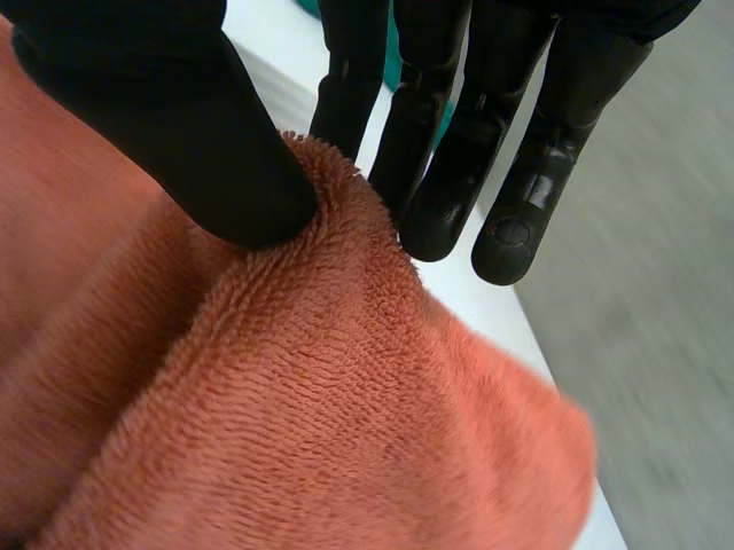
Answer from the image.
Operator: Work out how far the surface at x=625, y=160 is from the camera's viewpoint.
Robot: 58.8 cm
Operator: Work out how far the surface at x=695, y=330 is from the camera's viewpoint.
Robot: 51.7 cm
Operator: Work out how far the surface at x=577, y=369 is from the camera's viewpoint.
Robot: 58.9 cm
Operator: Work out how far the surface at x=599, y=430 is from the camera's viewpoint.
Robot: 56.3 cm
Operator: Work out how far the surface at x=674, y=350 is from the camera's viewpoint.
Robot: 52.7 cm
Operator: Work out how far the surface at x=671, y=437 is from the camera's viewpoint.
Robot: 51.7 cm
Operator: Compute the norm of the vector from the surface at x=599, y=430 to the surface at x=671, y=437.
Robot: 7.6 cm
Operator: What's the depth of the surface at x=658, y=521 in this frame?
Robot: 51.4 cm
